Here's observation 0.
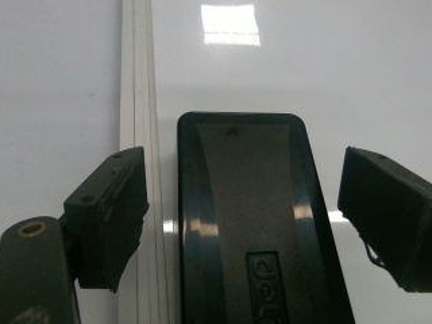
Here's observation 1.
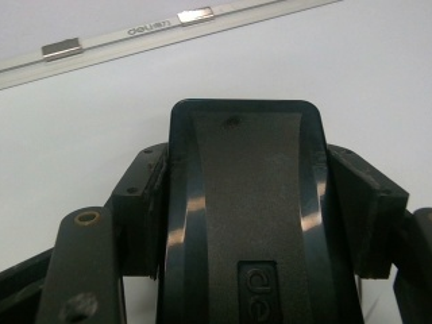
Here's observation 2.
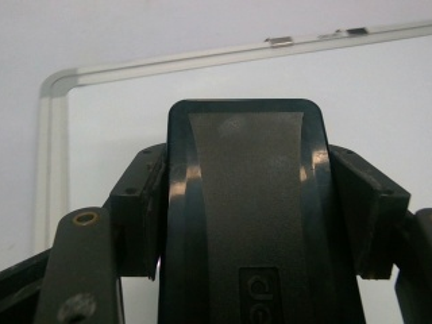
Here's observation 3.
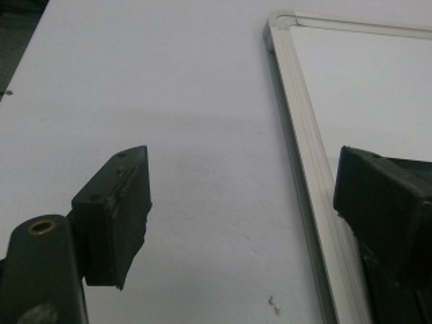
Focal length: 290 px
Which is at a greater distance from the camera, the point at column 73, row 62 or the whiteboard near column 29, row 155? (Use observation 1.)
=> Probably the point at column 73, row 62.
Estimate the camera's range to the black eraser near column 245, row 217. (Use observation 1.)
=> Approximately 0.074 m.
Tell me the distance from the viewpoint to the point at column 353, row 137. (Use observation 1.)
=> Roughly 0.131 m from the viewpoint.
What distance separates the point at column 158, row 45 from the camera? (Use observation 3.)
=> The point at column 158, row 45 sits about 0.217 m away.
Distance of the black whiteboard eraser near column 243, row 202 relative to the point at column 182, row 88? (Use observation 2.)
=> approx 0.151 m
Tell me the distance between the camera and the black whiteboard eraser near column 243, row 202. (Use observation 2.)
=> Roughly 0.078 m.
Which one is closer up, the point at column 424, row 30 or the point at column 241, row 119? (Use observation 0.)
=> The point at column 241, row 119.
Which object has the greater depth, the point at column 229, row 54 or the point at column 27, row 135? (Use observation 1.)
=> Farther: the point at column 229, row 54
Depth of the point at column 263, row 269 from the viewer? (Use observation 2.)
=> 0.070 m.
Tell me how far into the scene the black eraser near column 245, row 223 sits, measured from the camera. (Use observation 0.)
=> About 0.093 m.
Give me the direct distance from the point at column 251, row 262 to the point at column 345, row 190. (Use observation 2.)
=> Roughly 0.032 m in a straight line.
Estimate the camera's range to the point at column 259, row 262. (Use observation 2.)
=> 0.071 m from the camera.
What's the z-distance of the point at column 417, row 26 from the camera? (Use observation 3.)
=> 0.260 m or so.
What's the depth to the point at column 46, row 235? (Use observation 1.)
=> That's 0.108 m.
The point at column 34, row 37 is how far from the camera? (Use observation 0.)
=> Close to 0.169 m.
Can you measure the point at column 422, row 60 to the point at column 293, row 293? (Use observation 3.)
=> 0.225 m
